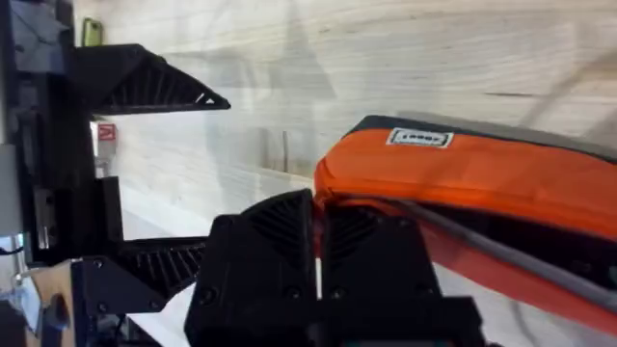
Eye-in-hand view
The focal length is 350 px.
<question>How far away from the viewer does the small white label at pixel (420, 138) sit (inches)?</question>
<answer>Estimated at 8.8 in.</answer>
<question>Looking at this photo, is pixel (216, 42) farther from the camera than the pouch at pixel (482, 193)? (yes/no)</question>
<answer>yes</answer>
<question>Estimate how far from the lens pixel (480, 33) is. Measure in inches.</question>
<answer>The camera is 10.1 in from pixel (480, 33).</answer>
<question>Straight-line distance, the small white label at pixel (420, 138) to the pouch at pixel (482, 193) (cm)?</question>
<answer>Close to 5.4 cm.</answer>
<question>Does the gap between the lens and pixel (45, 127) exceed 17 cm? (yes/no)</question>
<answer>yes</answer>
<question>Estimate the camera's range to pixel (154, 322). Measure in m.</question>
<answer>That's 0.636 m.</answer>
